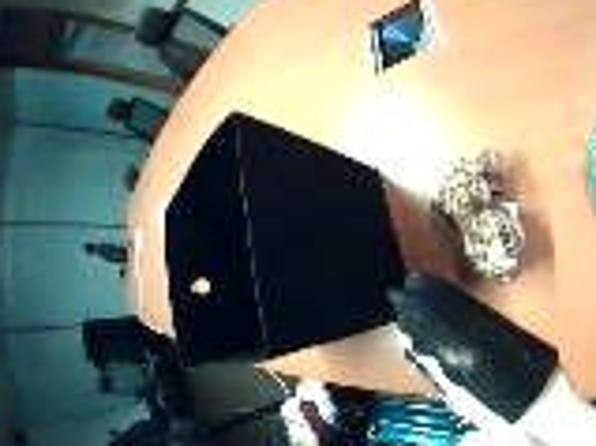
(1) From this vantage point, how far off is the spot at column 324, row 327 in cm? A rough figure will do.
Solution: 27
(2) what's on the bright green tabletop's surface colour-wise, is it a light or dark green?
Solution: the tabletop isn't green, it's a light orange-brown.
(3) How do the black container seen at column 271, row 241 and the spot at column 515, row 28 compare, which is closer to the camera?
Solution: black container seen at column 271, row 241
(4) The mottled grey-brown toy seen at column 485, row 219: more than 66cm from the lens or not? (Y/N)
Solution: N
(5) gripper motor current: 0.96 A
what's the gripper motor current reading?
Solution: the gripper motor current is 0.96 A.
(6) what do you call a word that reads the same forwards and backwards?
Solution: a palindrome
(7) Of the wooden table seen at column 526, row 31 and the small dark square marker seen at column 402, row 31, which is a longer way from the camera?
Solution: small dark square marker
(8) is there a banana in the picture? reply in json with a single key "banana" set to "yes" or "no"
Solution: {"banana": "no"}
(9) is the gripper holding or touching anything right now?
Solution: its dark finger looks to be right at the corner of the big black object, though it's hard to tell if it's actually gripping it.
